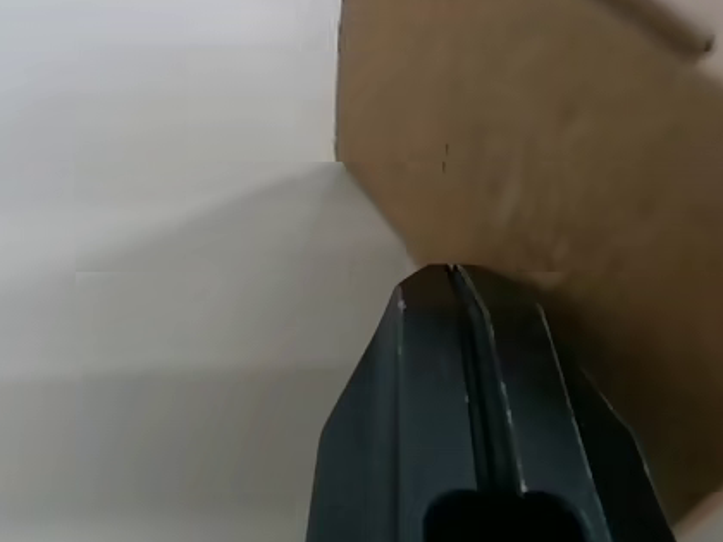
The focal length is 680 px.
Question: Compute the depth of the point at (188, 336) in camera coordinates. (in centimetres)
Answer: 10.7

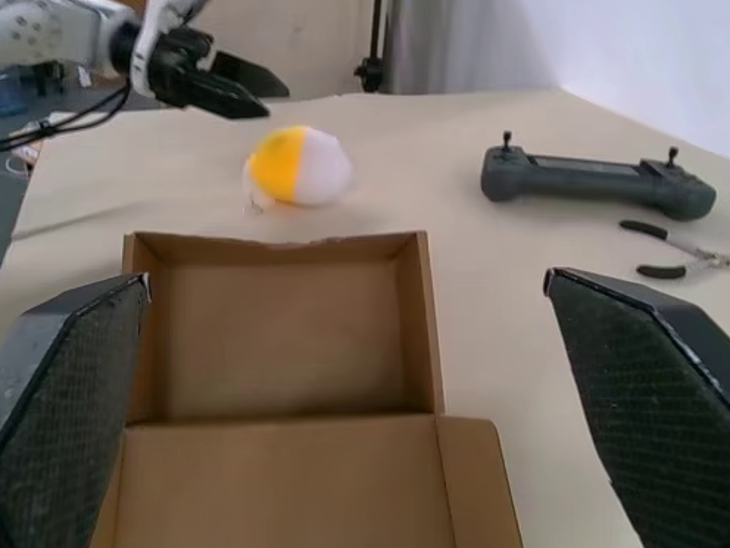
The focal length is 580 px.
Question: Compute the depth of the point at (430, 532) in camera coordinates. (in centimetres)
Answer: 24.5

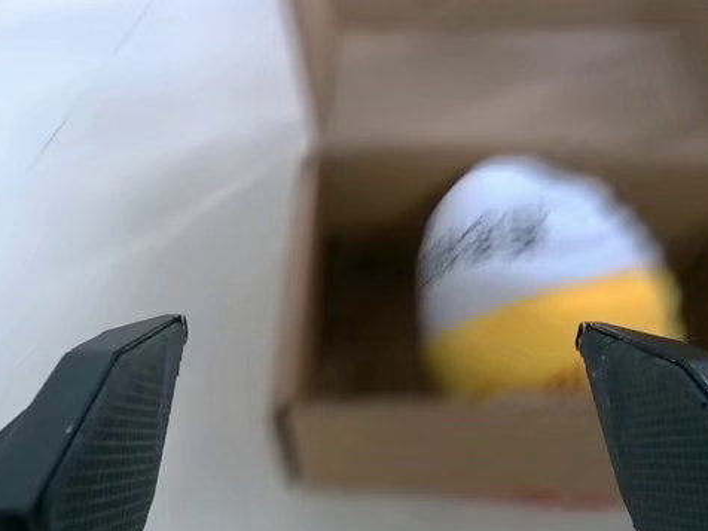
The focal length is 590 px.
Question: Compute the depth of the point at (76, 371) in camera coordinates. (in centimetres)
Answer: 7.0

